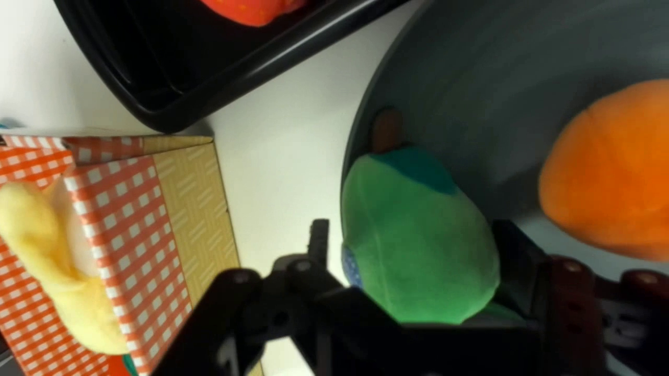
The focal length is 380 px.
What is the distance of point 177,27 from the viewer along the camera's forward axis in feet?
0.714

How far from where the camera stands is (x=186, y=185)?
0.727ft

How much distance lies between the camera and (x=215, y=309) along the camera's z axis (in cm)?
9.9

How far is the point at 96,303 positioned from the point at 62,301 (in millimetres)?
15

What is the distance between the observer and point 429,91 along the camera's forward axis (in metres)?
0.144

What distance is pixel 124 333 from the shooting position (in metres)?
0.181

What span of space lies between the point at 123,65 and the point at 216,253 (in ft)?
0.417

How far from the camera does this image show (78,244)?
0.572 feet

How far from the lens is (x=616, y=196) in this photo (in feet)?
0.353

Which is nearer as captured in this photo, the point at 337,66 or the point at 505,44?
the point at 505,44

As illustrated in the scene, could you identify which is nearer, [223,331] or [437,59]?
[223,331]

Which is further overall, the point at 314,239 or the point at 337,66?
the point at 337,66

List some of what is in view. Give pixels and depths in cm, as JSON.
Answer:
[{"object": "dark grey plate", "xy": [470, 68], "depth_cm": 13.8}, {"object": "green pear plush toy", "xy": [418, 235], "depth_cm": 13.6}, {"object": "orange checked box", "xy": [130, 250], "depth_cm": 17.9}, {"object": "orange ball", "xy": [616, 172], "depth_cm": 10.7}]

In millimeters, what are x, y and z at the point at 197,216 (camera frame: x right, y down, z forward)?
(-84, 17, 233)

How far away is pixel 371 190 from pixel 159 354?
0.148 meters

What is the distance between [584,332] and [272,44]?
147 millimetres

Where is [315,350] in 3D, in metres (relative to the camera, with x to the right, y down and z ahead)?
(-0.006, 0.045, 0.106)

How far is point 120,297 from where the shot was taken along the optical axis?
0.175m
